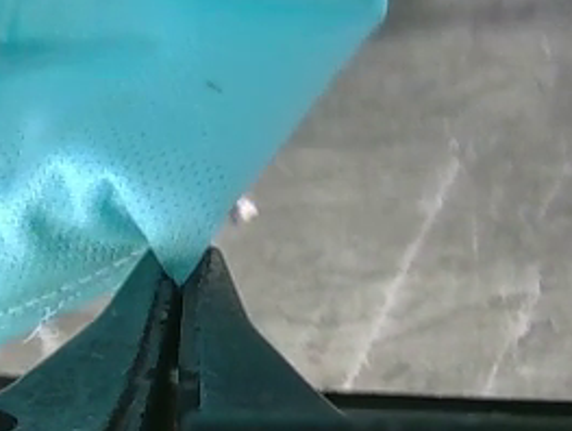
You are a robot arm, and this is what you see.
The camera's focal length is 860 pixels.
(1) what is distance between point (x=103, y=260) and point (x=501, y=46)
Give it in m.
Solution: 0.100m
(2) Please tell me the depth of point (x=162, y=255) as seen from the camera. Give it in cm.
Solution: 13.4cm
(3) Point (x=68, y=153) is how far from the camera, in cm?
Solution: 13.4cm
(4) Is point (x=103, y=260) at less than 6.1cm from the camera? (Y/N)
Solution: N
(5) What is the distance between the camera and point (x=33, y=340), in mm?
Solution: 279mm
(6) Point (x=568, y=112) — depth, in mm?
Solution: 197mm
